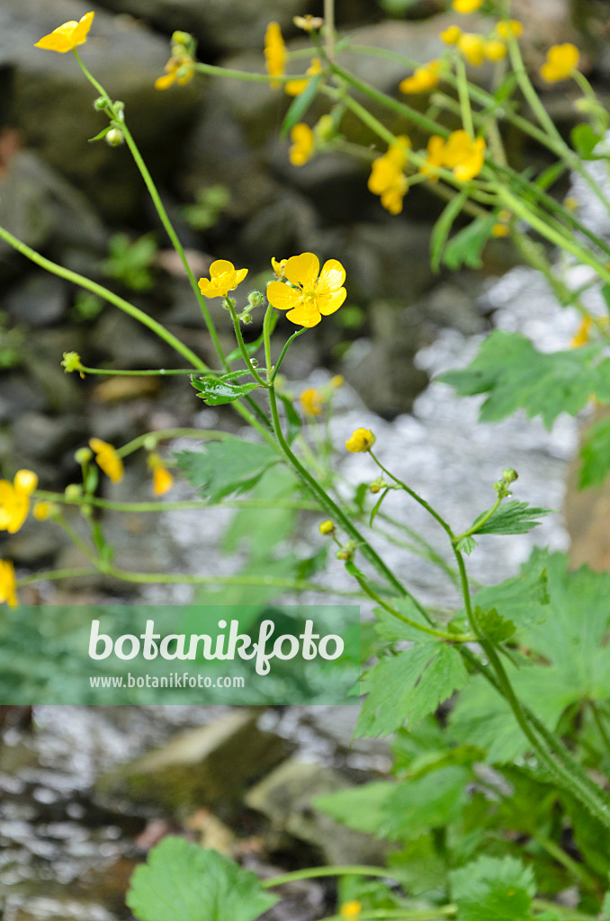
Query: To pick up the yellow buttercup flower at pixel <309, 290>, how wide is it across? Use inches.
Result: Approximately 0.9 in.
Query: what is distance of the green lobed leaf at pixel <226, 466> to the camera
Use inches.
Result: Approximately 16.6 in.
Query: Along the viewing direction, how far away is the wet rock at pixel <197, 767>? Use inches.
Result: Approximately 31.0 in.
